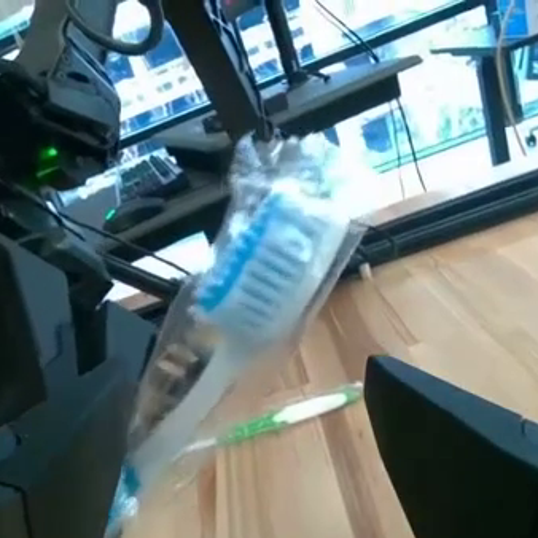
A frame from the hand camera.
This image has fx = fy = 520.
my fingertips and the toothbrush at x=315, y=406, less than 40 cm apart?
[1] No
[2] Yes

2

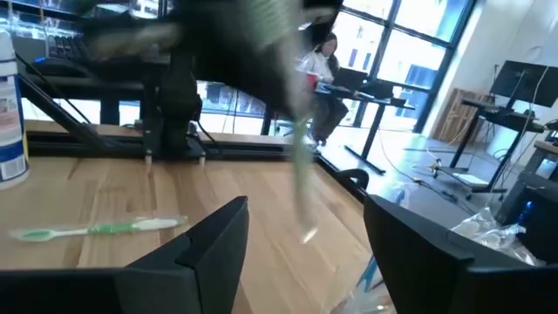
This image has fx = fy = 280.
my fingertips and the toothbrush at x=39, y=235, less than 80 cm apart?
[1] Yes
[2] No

1

